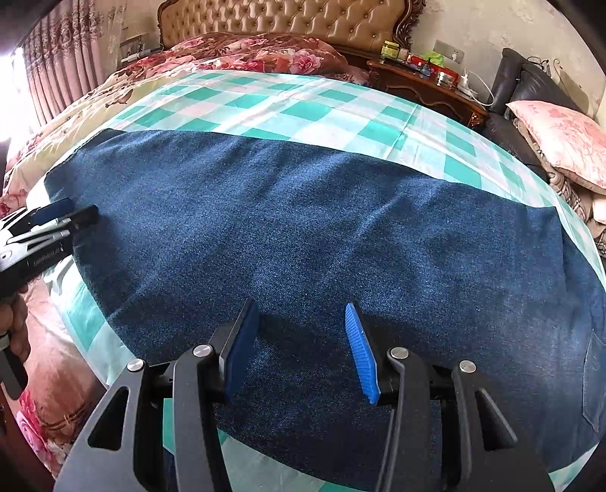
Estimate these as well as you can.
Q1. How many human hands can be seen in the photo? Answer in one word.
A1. One

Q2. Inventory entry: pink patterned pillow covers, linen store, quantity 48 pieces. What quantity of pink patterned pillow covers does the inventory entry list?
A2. The entry lists 48 pieces.

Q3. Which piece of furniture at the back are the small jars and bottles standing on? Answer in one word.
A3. Nightstand

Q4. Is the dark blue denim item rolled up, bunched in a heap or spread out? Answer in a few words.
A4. Spread out, slightly wrinkled

Q5. whats closer to the camera the pants @ 303,226 or the cluttered nightstand @ 424,87
A5. pants

Q6. Give me the range from the camera to the green-and-white checked sheet @ 303,110. Give it in centimeters. Number only.
A6. 29.9

